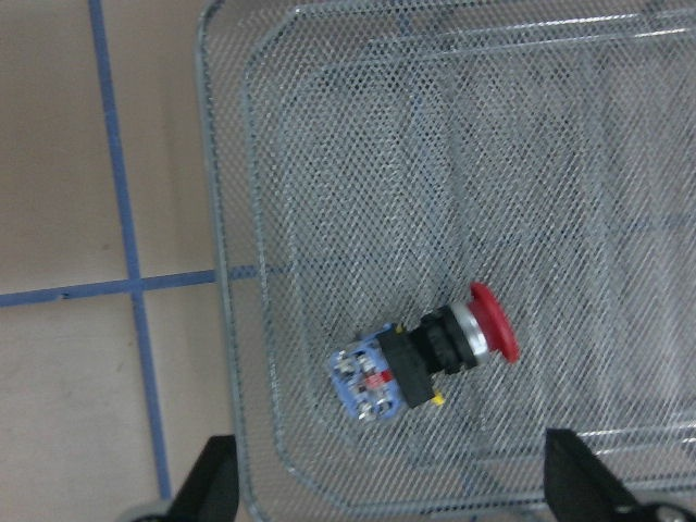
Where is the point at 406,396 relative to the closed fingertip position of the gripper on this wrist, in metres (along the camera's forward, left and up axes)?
(0.181, -0.026, -0.034)

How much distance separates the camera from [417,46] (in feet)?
1.25

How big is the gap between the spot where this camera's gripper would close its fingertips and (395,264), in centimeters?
23.3

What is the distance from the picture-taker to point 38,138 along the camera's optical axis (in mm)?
396

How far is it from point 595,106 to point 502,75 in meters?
0.07

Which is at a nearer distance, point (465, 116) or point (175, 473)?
point (465, 116)

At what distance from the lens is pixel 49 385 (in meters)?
0.40

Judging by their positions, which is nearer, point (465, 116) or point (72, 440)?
point (465, 116)

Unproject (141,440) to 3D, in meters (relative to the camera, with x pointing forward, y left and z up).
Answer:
(0.404, 0.166, -0.144)

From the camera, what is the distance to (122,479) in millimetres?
406

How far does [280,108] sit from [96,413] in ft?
0.93

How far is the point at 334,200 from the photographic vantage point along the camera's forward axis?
1.265ft

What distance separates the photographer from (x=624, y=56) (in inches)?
14.77

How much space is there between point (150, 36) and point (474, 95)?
25.3 cm

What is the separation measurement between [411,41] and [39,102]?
11.53 inches

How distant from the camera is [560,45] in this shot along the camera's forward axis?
37.6 centimetres

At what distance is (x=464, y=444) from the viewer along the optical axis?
389 millimetres

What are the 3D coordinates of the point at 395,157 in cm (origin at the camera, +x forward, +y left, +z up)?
(38.2, -3.4, 7.9)

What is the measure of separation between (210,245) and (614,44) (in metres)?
0.34

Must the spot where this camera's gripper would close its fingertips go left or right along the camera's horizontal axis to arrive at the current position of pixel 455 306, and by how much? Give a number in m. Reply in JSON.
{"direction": "right", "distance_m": 0.060}

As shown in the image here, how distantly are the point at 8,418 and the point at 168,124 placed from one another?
0.27 metres

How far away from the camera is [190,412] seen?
15.83 inches

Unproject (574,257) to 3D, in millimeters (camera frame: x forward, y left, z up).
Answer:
(383, -170, 3)

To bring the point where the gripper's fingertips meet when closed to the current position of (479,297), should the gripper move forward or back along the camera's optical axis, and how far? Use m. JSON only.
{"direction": "forward", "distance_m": 0.188}
